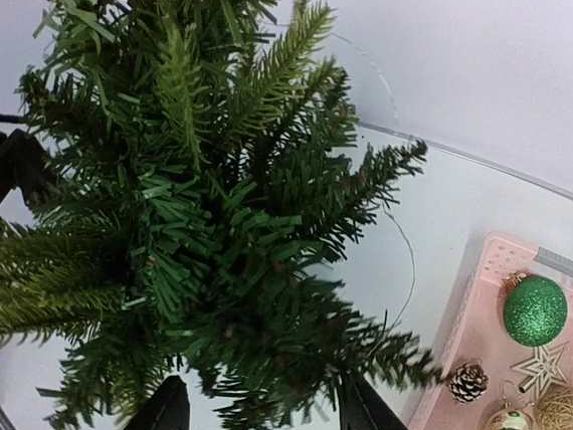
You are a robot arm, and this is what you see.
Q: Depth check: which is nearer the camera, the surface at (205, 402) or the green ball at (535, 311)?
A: Of the surface at (205, 402) and the green ball at (535, 311), nearest the camera position is the green ball at (535, 311).
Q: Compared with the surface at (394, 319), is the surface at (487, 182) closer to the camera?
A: no
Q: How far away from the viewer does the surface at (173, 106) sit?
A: Judging by eye, the surface at (173, 106) is 0.081 meters from the camera.
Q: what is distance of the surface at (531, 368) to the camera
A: In this image, the depth of the surface at (531, 368) is roughly 0.305 meters.
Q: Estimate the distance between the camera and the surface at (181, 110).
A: The surface at (181, 110) appears at a camera distance of 0.082 meters.
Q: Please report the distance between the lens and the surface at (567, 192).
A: The depth of the surface at (567, 192) is 0.434 meters.
